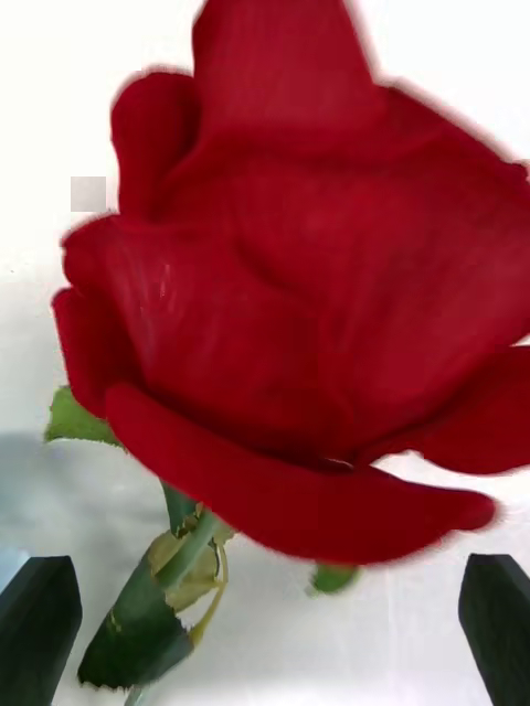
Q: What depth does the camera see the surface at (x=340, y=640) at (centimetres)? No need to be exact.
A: Roughly 14cm from the viewpoint.
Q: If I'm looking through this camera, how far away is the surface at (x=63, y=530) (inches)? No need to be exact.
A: It's about 5in away.
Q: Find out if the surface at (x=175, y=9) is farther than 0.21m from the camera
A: No.
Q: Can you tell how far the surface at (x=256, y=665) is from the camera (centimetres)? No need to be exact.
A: 14cm from the camera.
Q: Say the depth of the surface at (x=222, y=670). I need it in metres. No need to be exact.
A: Close to 0.15m.
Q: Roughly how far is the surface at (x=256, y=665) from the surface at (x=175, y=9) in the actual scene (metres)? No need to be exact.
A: My estimate is 0.19m.
